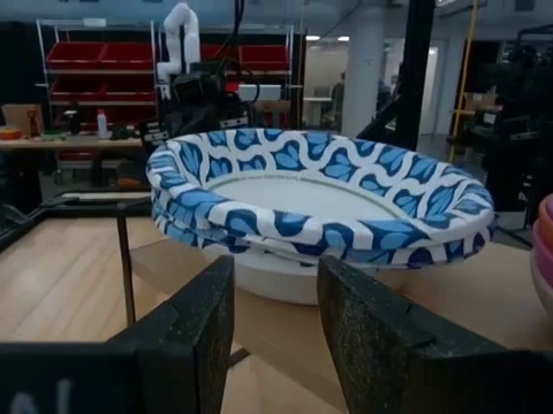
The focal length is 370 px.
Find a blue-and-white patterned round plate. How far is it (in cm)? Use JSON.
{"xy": [312, 189], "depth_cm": 28.0}
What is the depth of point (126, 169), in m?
2.652
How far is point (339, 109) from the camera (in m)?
4.753
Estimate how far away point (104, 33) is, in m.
4.006
